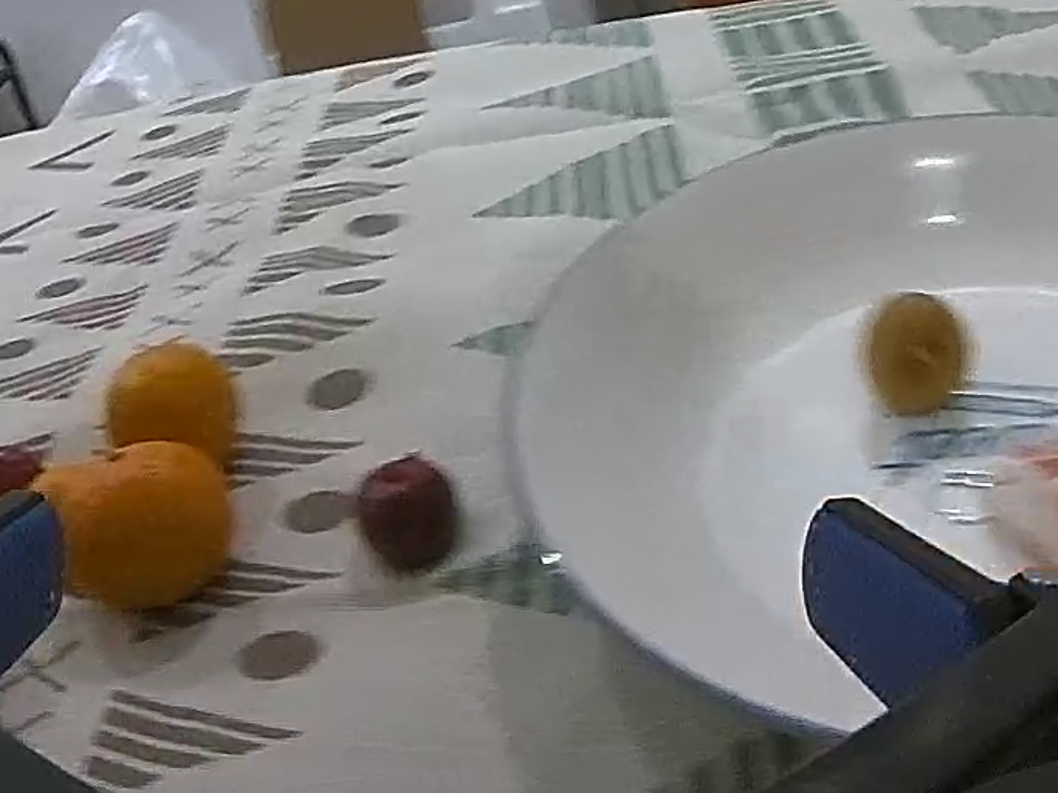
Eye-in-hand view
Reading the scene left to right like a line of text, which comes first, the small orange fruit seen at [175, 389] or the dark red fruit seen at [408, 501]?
the small orange fruit
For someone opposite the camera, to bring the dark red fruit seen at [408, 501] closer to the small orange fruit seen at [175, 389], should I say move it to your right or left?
right
